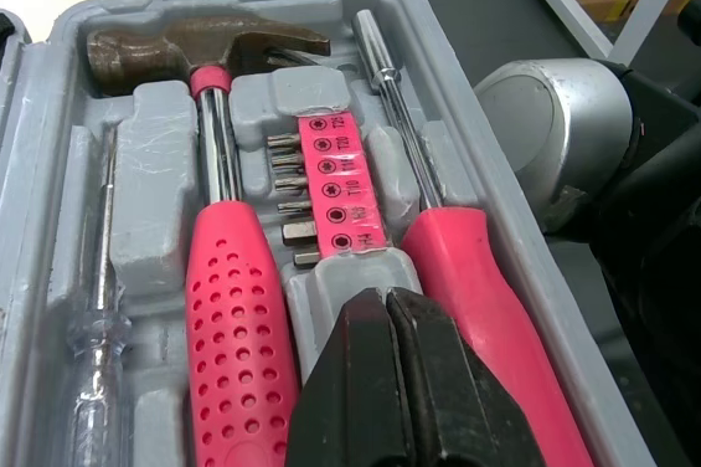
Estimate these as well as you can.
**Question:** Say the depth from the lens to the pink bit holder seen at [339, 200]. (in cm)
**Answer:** 11.9

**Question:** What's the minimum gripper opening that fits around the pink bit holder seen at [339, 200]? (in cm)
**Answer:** 1.6

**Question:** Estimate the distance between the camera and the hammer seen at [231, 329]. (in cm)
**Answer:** 9.9

